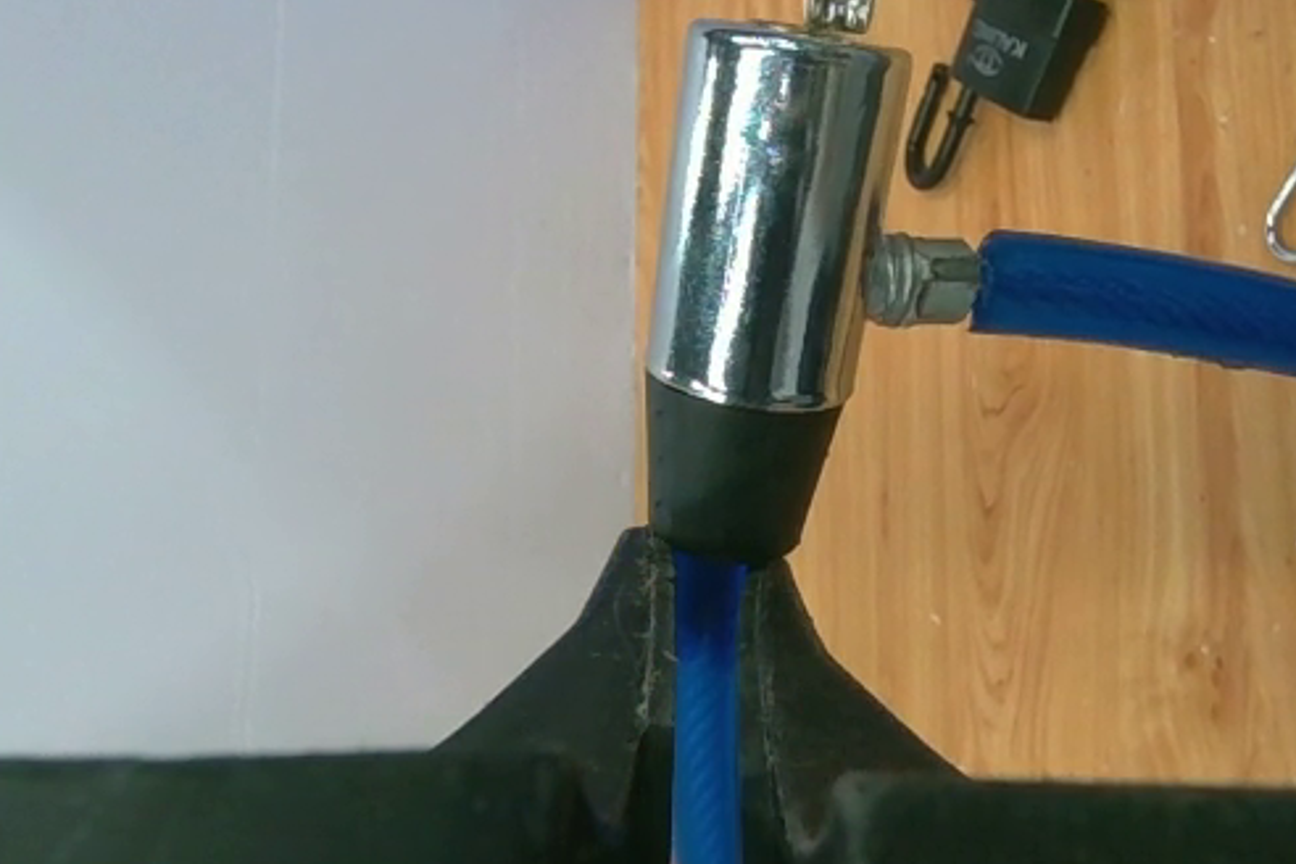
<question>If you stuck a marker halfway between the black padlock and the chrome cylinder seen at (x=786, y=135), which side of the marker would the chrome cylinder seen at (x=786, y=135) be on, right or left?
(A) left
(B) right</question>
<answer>(A) left</answer>
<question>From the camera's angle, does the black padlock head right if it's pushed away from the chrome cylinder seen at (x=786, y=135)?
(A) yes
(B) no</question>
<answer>(A) yes</answer>
